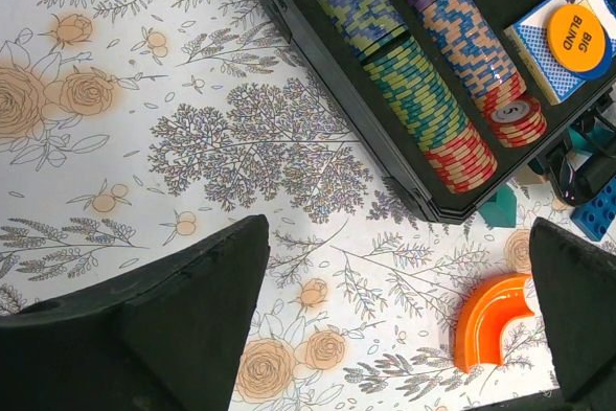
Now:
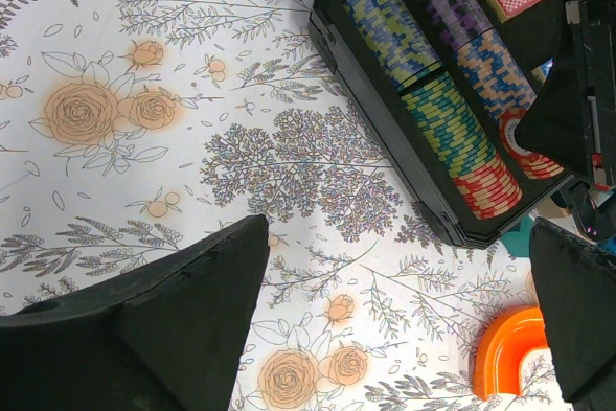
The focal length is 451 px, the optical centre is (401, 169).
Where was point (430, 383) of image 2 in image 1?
[410, 359]
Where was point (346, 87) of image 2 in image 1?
[304, 57]
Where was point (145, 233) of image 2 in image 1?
[93, 231]
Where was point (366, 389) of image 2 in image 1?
[345, 371]
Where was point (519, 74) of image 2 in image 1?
[490, 35]
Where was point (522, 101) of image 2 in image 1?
[494, 65]
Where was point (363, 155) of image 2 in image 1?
[327, 130]
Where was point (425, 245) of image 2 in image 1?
[398, 220]
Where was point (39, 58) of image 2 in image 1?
out of view
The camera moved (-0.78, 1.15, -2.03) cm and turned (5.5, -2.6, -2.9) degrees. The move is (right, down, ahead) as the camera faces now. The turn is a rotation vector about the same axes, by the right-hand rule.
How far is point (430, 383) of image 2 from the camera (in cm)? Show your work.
In image 1: (410, 359)
Lens distortion: small
With the camera's turn undone = (410, 359) rotated by (-5.5, 2.6, 2.9) degrees = (420, 413)
Shift in y = 413 - 383 = 30 px
Pixels from centre = 413 - 169 = 244 px
Depth = (focal length · move down - pixels from centre · move ahead) / shift = (451 · 1.15 - 244 · (-2.03)) / 30 = (518.65 - (-495.32)) / 30 = 1013.97 / 30 = 33.8 cm
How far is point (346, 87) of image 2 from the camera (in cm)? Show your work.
In image 1: (304, 57)
Lens distortion: small
With the camera's turn undone = (304, 57) rotated by (-5.5, 2.6, 2.9) degrees = (331, 99)
Shift in x = 331 - 346 = -15 px
Pixels from centre = 331 - 401 = -70 px
Depth = (focal length · move right - pixels from centre · move ahead) / shift = (451 · (-0.78) - (-70) · (-2.03)) / (-15) = (-351.78 - 142.1) / (-15) = -493.88 / (-15) = 32.9 cm
